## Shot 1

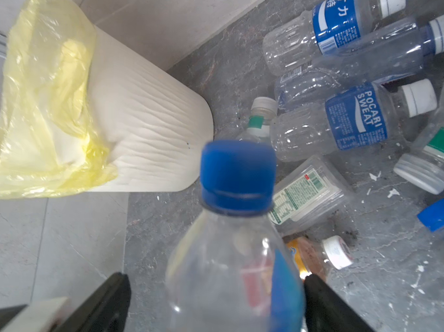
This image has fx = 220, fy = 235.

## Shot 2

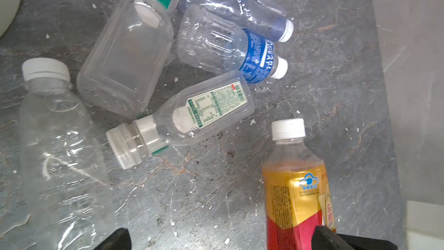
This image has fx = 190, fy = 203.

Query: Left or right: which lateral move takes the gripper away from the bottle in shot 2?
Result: left
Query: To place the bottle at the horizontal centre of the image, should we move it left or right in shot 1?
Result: left
